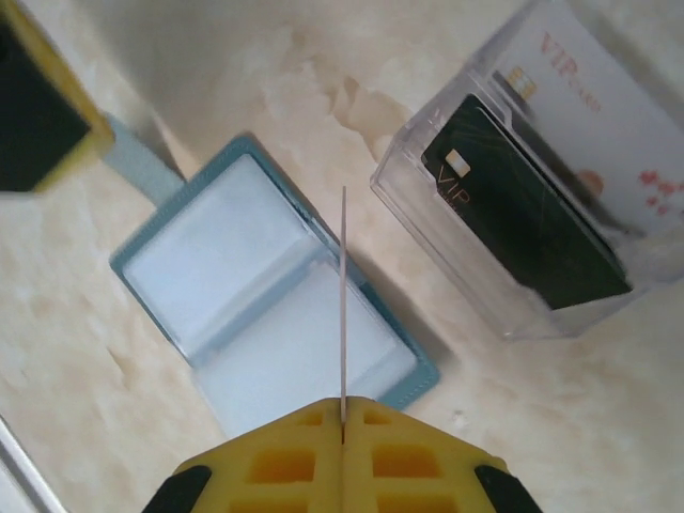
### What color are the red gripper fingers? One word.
Yellow

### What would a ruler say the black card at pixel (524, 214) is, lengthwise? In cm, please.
approximately 9.0 centimeters

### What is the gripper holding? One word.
Card

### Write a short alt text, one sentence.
A robot gripper hovers over an open card holder beside a clear box of VIP cards.

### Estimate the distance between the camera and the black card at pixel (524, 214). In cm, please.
approximately 16.2 centimeters

